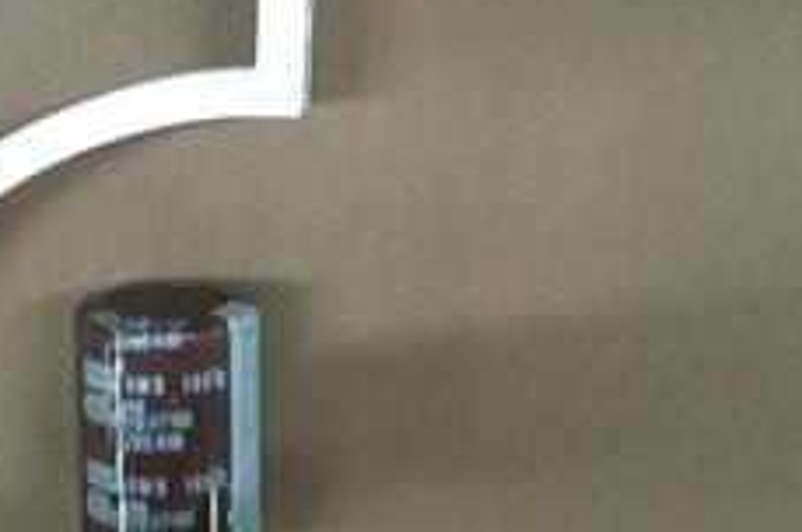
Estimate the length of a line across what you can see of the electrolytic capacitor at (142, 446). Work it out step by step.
Actual span ≈ 2.8 cm
Edge pixels: (78, 446), (260, 446)
Apparent span = 260 − 78 = 182 px
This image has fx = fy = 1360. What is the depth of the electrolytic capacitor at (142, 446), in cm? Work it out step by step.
Depth = focal length × actual span / apparent span = 1360 × 2.8 / 182 = 20.9 cm
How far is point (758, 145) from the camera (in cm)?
22.8
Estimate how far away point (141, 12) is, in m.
0.225
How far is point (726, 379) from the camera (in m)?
0.235
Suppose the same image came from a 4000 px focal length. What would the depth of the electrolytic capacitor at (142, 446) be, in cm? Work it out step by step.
Depth = focal length × actual span / apparent span = 4000 × 2.8 / 182 = 61.5 cm
